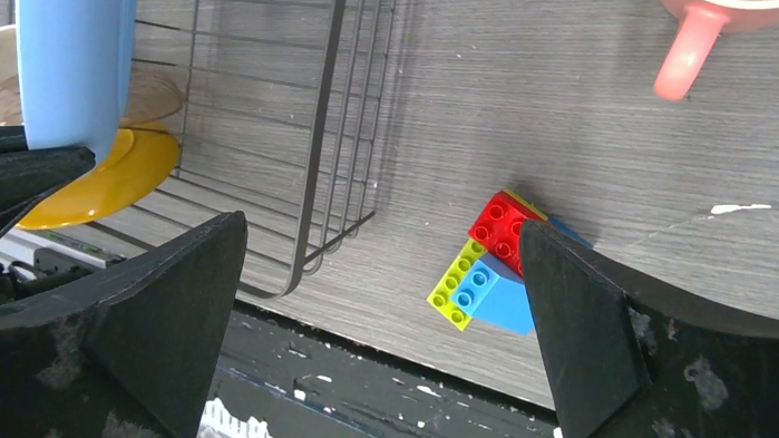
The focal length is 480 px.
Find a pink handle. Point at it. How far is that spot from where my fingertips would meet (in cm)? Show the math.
Where the fingertips would meet: pixel (378, 226), depth ≈ 14.9 cm
Pink handle: pixel (702, 25), depth ≈ 18.8 cm
Forward = object depth - fingertip depth = 18.8 - 14.9 = 3.9 cm
Right of the fingertips ≈ 12.7 cm
Down from the fingertips ≈ -7.5 cm
Straight-line distance = sqrt(forward^2 + right^2 + down^2) = sqrt(3.9^2 + 12.7^2 + (-7.5)^2) = 15.3 cm
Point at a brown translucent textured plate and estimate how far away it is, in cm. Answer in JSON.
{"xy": [154, 97], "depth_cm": 43.5}
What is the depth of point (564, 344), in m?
0.112
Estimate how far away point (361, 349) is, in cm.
39.0
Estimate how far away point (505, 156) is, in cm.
31.9
